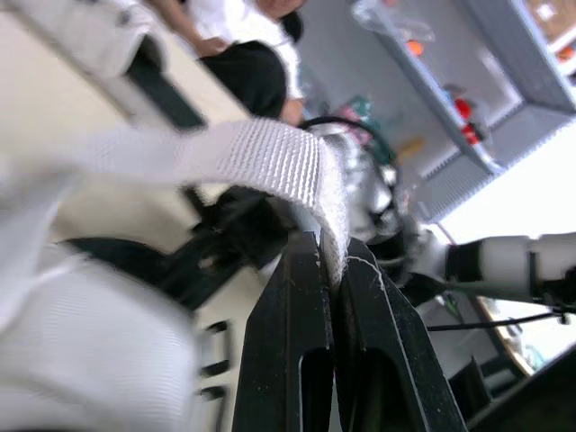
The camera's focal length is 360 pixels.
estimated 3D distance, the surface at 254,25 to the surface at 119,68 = 91 centimetres
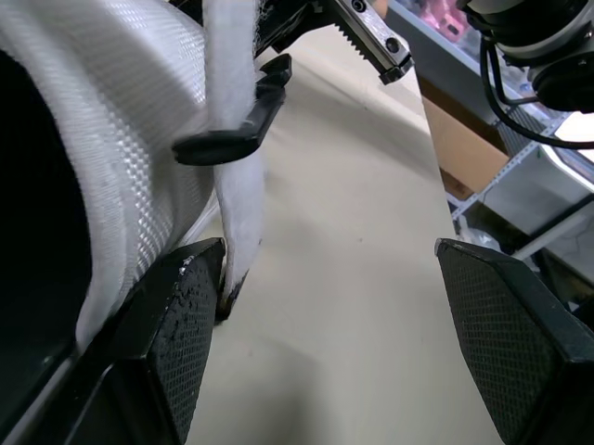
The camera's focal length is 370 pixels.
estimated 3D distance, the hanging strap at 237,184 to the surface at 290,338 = 6 centimetres
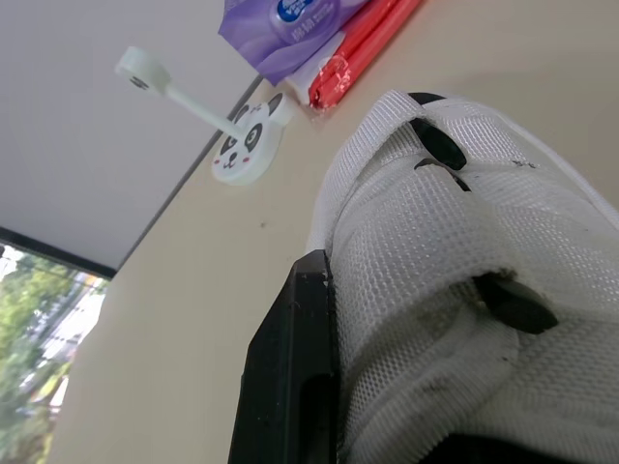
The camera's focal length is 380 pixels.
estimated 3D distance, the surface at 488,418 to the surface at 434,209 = 3 centimetres
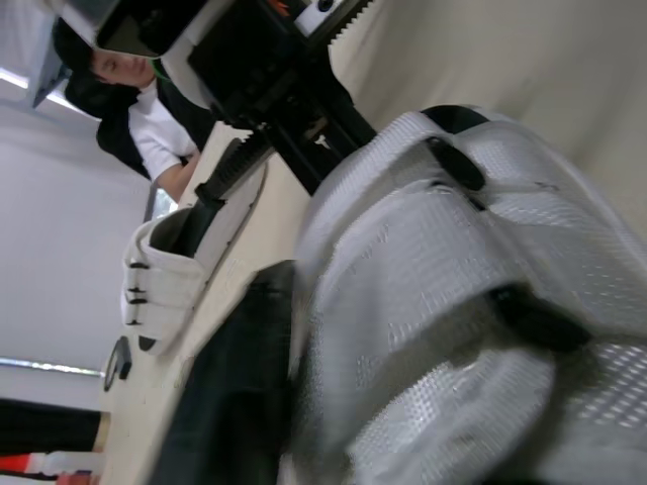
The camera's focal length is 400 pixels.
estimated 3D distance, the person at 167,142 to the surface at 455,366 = 119 centimetres
